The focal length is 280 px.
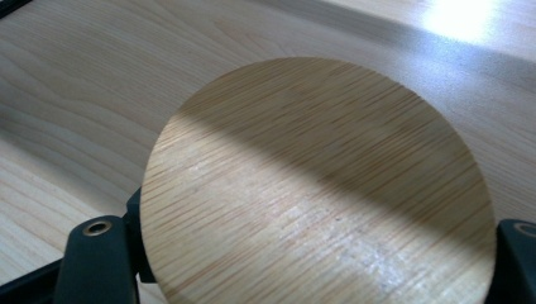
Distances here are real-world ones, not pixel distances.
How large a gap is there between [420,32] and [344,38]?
0.06 meters

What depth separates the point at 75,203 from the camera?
14.2 centimetres

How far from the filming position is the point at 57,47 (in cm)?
20.5

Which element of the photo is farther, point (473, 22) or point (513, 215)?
point (473, 22)

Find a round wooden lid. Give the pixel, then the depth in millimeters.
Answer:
[316, 178], 53 millimeters

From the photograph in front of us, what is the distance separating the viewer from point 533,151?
15.6 cm

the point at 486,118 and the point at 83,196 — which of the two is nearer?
the point at 83,196

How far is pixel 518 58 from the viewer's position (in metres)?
0.19

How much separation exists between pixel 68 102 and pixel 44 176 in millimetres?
54

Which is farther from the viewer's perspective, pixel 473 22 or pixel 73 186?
pixel 473 22

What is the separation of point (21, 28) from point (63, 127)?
0.12 m

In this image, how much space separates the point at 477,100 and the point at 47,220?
10.14 inches

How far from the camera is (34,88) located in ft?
0.60

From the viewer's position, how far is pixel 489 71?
0.616ft

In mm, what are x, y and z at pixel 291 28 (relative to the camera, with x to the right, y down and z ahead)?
(19, -96, 214)

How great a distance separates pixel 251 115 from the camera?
5.9cm

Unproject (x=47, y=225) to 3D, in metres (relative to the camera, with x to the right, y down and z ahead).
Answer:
(-0.110, 0.037, 0.136)

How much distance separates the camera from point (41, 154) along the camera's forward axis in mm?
158
